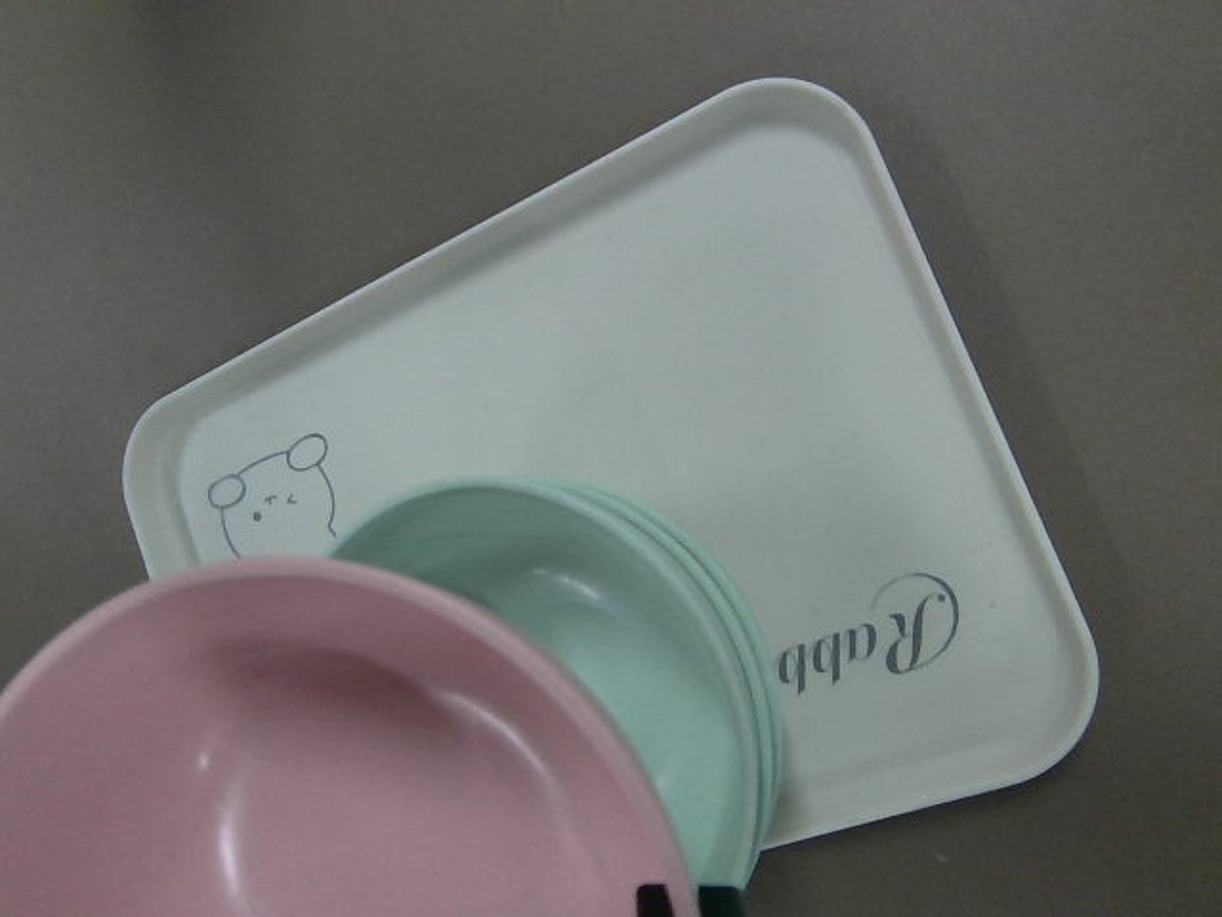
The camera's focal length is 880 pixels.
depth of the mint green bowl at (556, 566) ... 284 mm.
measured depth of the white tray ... 284 mm.
